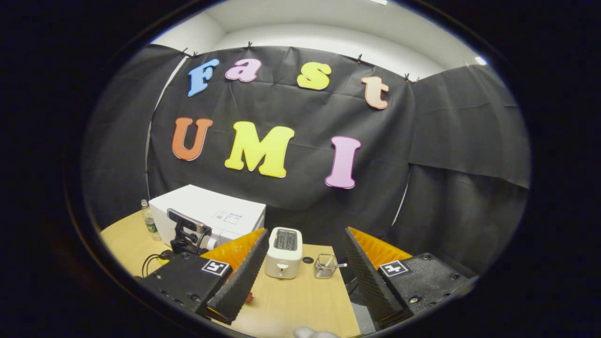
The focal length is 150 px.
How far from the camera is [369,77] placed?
733 mm

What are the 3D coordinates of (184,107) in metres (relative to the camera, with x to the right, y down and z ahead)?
(-0.843, -0.521, 0.720)

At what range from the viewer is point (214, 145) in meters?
0.778

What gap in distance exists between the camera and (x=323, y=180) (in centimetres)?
80.9

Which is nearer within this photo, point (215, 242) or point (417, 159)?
point (215, 242)

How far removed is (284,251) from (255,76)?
3.512ft

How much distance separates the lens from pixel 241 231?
38.5 centimetres

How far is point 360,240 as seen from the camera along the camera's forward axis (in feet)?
0.385

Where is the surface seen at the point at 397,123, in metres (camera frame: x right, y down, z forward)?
(0.600, -0.349, 0.762)

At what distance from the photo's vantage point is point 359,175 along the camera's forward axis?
798mm

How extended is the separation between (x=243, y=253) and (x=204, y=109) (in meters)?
1.021

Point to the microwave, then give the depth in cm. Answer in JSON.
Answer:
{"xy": [225, 213], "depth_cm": 46.2}

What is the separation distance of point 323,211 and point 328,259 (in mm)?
334

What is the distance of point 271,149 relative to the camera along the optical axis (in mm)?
795

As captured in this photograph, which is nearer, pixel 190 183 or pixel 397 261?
pixel 397 261

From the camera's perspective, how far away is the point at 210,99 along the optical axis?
73.1 centimetres

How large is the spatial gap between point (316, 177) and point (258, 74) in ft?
2.713

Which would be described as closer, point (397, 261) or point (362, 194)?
point (397, 261)

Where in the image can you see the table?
(300, 300)
